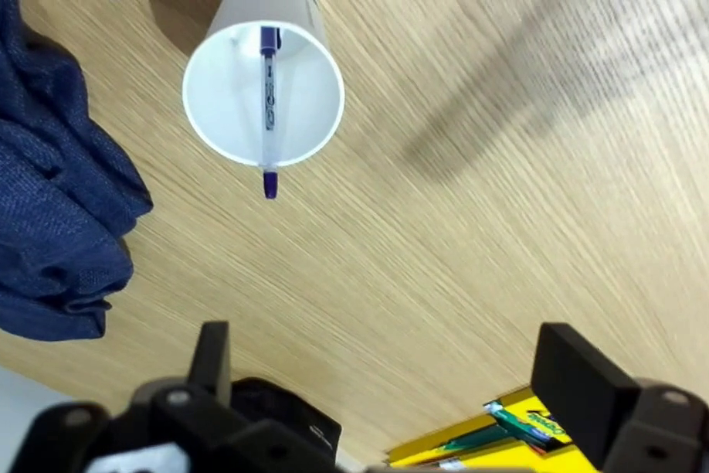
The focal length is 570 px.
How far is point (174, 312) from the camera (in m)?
0.637
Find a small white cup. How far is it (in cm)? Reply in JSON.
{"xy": [223, 74], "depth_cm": 34.6}
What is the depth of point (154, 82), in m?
0.418
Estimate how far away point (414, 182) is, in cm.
47.9
